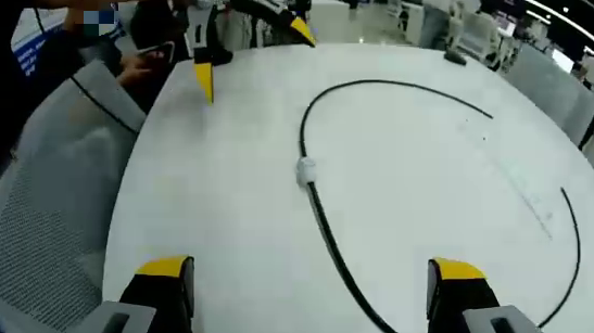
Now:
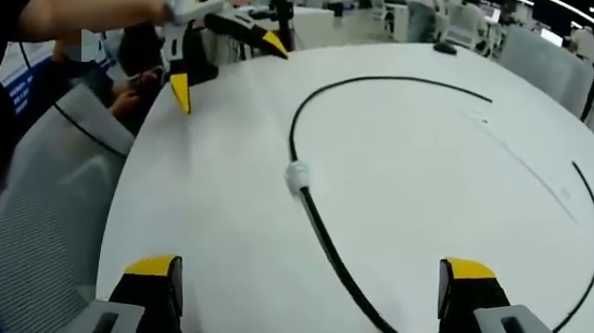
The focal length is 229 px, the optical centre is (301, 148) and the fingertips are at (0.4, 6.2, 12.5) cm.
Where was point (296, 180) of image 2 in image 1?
[304, 174]
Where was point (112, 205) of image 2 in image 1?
[122, 183]
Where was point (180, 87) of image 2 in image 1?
[204, 77]
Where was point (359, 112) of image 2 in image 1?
[367, 111]
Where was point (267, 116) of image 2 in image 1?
[279, 109]
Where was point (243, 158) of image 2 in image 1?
[256, 145]
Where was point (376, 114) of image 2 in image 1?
[382, 115]
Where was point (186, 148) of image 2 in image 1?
[200, 130]
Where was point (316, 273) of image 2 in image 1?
[317, 268]
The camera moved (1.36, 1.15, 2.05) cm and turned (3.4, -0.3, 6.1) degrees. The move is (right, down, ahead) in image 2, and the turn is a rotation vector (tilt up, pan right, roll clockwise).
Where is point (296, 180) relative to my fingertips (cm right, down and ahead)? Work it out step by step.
In image 1: (304, 174)
Lens distortion: small
Corrected for the turn = (304, 174) rotated by (-3.4, 0.3, -6.1) degrees = (309, 187)
Shift in x = 309 - 296 = 13 px
Pixels from centre = 309 - 301 = 8 px
Depth = (focal length * move right - pixels from centre * move ahead) / shift = (229 * 1.36 - 8 * 2.05) / 13 = (311.44 - 16.4) / 13 = 295.04 / 13 = 22.7 cm
Right of the camera = (x - centre x) * depth / focal length = (296 - 301) * 22.7 / 229 = -0.5 cm
Down from the camera = (y - centre y) * depth / focal length = (180 - 148) * 22.7 / 229 = 3.2 cm
Offset = (right, down, depth) - fingertips = (-0.5, 3.2, 22.7) - (0.4, 6.2, 12.5) = (-0.9, -3.0, 10.2) cm
If I closed now, would that point be between the fingertips? no
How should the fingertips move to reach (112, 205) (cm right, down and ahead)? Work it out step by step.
In image 1: (122, 183)
Lens distortion: too large to triangulate
Depth ≈ 21.7 cm
Right of the camera ≈ -24.9 cm
Down from the camera ≈ 7.4 cm
Offset = (right, down, depth) - fingertips = (-24.9, 7.4, 21.7) - (0.4, 6.2, 12.5) = (-25.3, 1.2, 9.2) cm
If I closed now, would that point be between the fingertips? no
